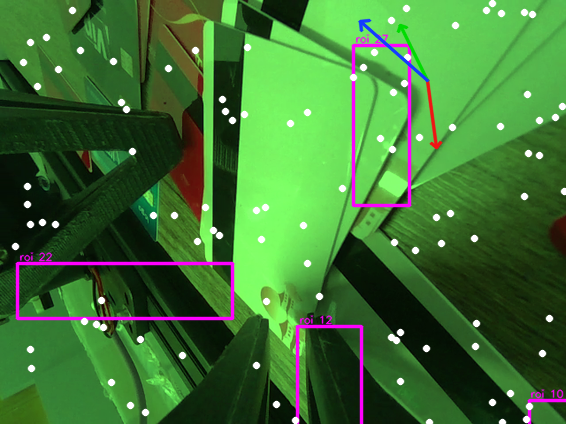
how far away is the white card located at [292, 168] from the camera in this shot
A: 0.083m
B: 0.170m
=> A
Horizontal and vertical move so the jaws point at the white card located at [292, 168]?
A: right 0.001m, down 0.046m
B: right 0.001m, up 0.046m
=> B
